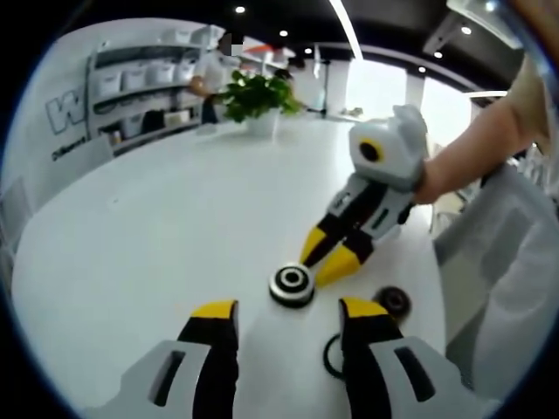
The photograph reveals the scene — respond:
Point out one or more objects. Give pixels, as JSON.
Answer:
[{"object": "ring", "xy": [333, 357]}]

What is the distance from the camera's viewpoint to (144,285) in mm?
149

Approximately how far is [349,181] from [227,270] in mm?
172

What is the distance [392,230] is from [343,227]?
0.055 meters

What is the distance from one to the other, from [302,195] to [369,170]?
161 millimetres

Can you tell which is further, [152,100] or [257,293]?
[152,100]

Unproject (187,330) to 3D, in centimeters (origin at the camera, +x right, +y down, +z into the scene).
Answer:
(-4.8, 5.6, 6.8)

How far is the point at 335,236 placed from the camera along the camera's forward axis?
0.188 meters

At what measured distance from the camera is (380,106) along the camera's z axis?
382.3 cm

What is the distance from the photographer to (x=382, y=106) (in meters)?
3.810

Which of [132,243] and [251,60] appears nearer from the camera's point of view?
[132,243]

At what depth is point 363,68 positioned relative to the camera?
3.465 meters

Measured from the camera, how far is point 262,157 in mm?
490

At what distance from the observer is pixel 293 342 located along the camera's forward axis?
0.412ft

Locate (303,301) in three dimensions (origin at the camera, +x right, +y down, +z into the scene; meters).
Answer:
(0.016, 0.077, 0.152)

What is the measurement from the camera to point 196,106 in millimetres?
2219

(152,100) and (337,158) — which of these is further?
(152,100)

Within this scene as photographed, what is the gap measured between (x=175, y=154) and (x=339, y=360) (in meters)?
0.671
